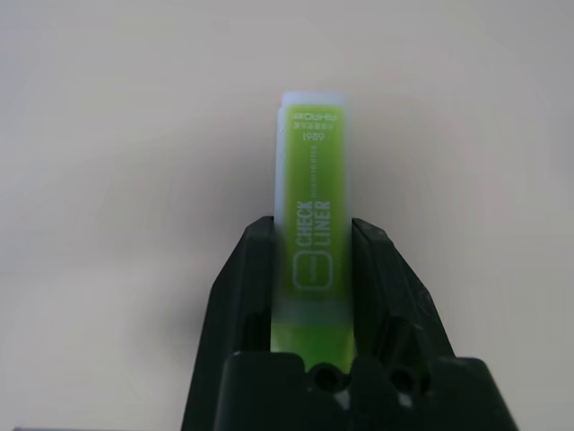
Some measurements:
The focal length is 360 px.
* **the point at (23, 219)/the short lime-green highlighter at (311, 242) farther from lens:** The point at (23, 219).
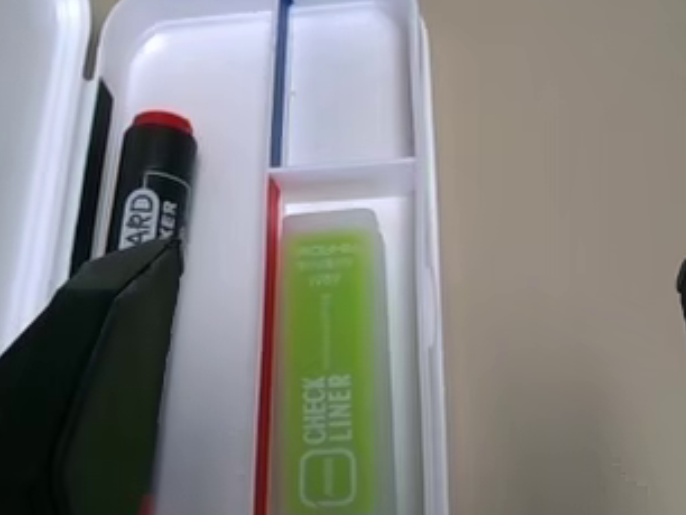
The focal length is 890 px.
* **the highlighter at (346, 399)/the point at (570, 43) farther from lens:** The point at (570, 43).
